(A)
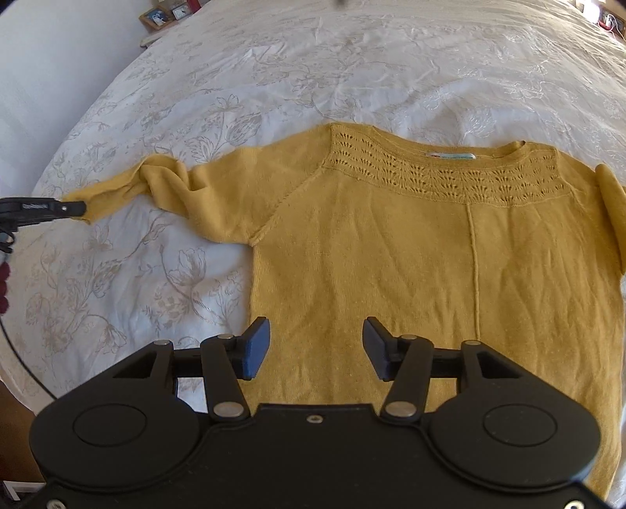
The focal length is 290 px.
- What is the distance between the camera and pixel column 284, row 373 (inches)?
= 8.9
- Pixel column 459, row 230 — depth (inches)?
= 9.7
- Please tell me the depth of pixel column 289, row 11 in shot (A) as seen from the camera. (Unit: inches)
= 24.1
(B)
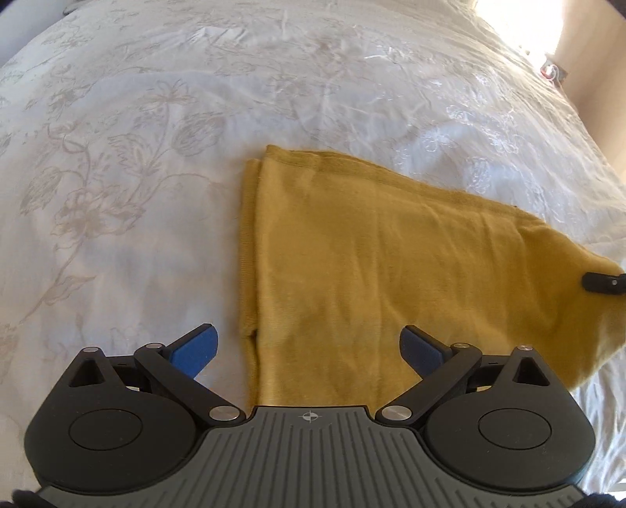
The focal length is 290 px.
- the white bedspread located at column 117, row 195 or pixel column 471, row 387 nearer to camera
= pixel column 471, row 387
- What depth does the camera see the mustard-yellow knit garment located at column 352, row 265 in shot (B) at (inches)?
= 8.6
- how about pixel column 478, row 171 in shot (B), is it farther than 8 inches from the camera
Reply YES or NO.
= YES
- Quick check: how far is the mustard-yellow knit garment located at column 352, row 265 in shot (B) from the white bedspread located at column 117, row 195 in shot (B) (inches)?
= 8.0
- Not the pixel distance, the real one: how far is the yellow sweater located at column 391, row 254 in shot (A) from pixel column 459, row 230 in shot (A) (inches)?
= 2.7
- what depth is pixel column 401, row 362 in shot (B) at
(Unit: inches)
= 7.6
